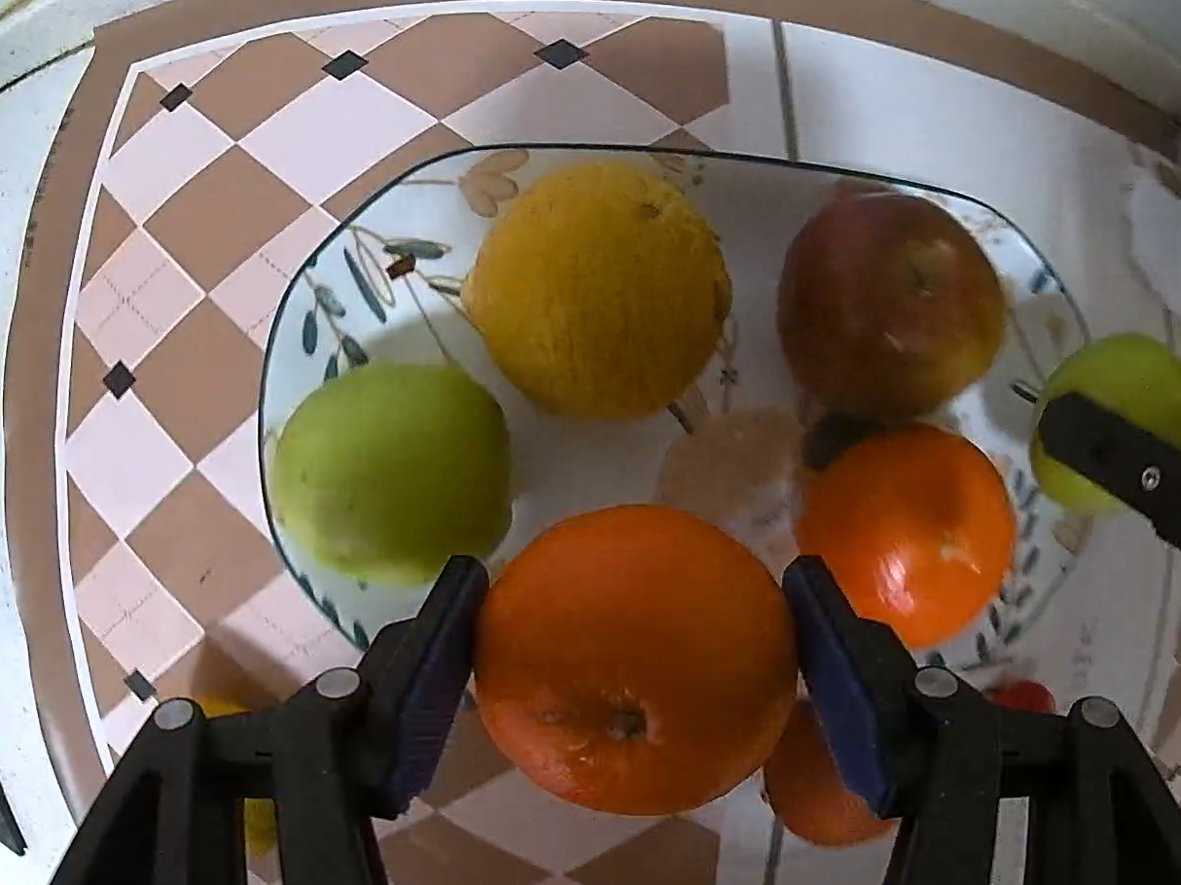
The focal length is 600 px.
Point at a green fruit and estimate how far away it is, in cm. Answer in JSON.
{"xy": [393, 471], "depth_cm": 11.9}
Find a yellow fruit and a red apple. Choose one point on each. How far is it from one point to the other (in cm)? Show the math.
Yellow fruit: pixel (597, 291), depth ≈ 11.7 cm
Red apple: pixel (889, 305), depth ≈ 12.9 cm
Difference in the image plane ≈ 6.7 cm
Depth difference = 12.9 - 11.7 = 1.2 cm
Distance = √(difference in the image plane² + depth difference²) = √(6.7² + 1.2²) = 6.8 cm
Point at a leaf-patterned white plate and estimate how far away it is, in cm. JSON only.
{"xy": [305, 339], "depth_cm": 15.1}
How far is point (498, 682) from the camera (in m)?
0.088
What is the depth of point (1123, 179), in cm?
22.0
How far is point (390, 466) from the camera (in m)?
0.119
